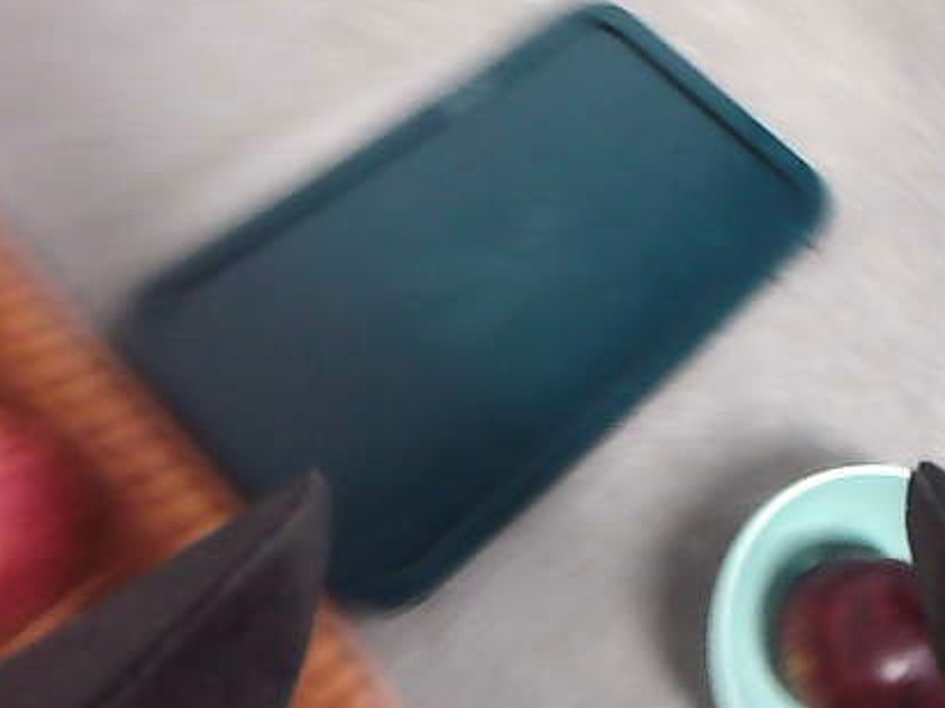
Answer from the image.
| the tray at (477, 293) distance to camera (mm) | 425 |
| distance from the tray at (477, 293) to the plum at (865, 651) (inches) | 7.8 |
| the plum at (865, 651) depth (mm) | 322 |
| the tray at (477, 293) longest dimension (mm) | 267 |
